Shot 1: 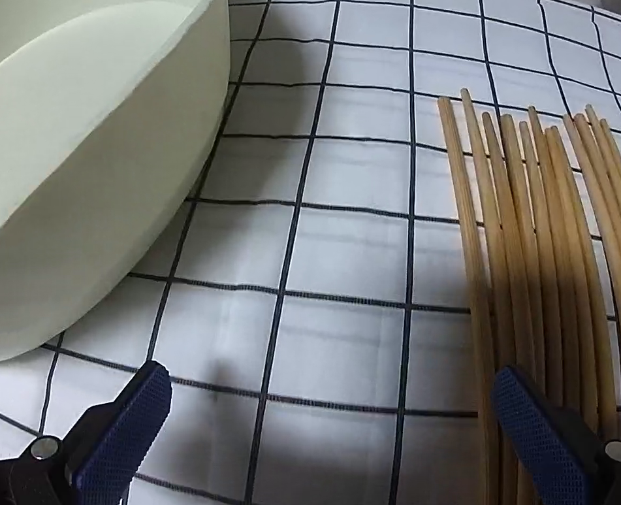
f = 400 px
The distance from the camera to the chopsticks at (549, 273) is 143 millimeters.
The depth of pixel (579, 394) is 121 millimeters.
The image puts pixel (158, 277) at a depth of 158 millimeters.
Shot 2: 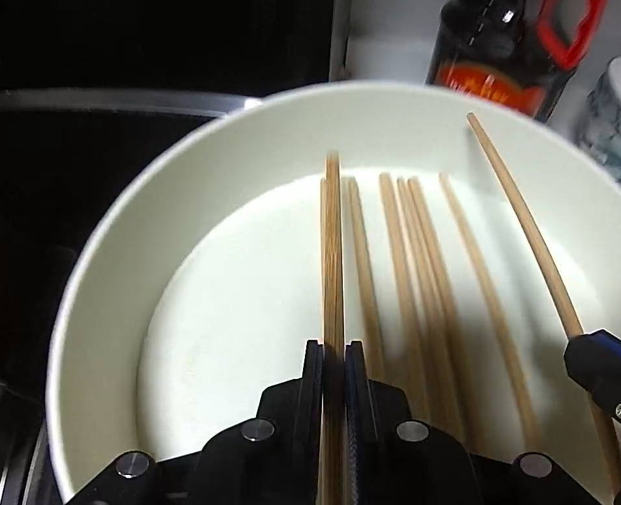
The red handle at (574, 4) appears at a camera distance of 233 millimeters.
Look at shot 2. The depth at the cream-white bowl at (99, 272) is 150 millimeters.
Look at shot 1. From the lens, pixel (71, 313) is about 130 millimeters away.
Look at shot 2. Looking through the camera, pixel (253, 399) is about 175 millimeters away.
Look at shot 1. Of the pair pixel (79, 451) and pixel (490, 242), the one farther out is pixel (490, 242).
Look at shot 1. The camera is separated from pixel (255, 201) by 172 millimeters.
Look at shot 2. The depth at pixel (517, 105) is 218 millimeters.
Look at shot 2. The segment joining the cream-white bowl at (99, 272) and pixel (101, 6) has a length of 244 millimeters.
